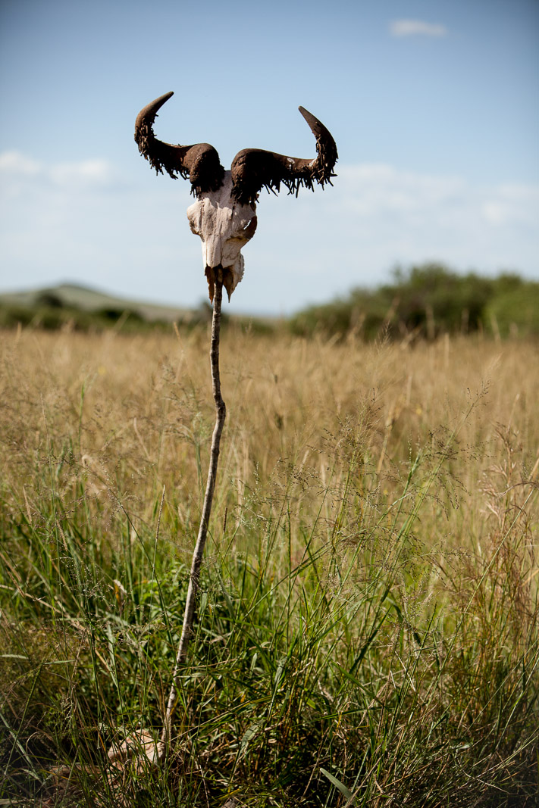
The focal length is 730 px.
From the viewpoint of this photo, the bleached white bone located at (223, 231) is 8 ft away.
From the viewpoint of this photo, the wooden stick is 9 ft away.
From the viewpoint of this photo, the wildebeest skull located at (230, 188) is 8 ft away.
